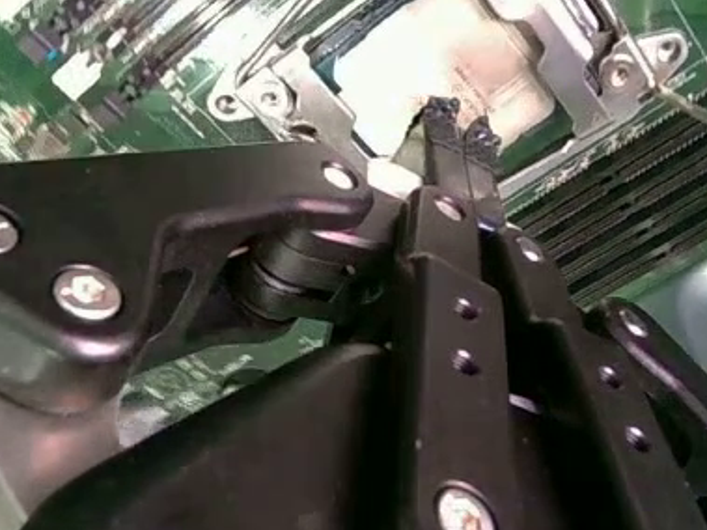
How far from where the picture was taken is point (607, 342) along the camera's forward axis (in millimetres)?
102

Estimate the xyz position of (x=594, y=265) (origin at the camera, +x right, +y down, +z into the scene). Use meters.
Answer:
(0.068, 0.000, 0.208)

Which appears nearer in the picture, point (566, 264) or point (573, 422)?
point (573, 422)

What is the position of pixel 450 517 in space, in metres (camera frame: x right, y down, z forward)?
(0.008, 0.021, 0.063)

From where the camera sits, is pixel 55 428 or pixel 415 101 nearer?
pixel 55 428

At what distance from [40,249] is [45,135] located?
5.33 inches

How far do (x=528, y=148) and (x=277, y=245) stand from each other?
0.101 m

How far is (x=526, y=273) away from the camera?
115mm

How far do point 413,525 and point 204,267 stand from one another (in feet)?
0.161

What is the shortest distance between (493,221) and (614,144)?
0.077m

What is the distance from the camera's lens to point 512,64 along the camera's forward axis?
0.168 meters

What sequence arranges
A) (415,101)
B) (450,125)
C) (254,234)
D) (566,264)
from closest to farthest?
(254,234) → (450,125) → (415,101) → (566,264)

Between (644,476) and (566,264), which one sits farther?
(566,264)

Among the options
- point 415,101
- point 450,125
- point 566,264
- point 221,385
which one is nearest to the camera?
point 450,125

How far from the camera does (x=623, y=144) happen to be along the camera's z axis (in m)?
0.187

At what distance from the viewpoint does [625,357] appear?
101 millimetres

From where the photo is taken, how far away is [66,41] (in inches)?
6.50

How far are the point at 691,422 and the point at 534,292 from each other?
0.028 m

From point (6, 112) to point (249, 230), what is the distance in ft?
0.412

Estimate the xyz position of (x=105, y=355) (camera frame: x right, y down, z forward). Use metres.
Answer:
(-0.022, 0.008, 0.068)

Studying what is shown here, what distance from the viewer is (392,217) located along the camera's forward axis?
0.396 feet

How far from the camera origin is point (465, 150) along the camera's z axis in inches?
5.87

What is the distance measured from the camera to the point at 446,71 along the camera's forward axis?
170 mm
